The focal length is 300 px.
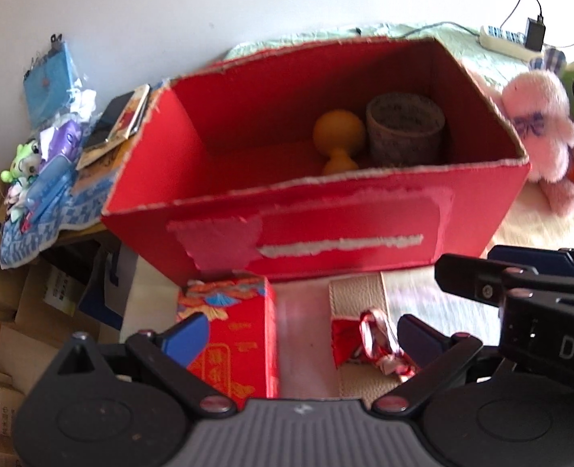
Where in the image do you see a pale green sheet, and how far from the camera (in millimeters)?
(458, 39), 459 millimeters

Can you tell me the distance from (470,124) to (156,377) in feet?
0.870

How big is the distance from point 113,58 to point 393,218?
2.684ft

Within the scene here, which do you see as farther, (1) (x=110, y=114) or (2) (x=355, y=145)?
(1) (x=110, y=114)

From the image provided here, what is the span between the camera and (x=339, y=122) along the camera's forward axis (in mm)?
292

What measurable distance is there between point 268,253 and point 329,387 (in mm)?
116

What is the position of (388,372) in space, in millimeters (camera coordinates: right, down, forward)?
(68, 94, 180)

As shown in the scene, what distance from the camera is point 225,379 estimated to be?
0.194m

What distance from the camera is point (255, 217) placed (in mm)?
181

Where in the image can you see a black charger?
(535, 34)

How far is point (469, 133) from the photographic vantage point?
0.693 feet

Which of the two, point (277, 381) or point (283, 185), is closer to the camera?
point (283, 185)

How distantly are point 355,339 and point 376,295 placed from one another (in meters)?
0.037

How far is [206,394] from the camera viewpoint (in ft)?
0.209

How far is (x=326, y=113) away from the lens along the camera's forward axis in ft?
0.994

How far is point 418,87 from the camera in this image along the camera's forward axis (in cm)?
28.2

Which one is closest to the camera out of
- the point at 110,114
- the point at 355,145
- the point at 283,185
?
the point at 283,185

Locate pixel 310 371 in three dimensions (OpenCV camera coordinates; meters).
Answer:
(0.018, 0.111, 0.224)

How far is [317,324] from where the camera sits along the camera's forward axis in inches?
9.61

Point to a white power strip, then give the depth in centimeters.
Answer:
(502,39), 39.3 centimeters
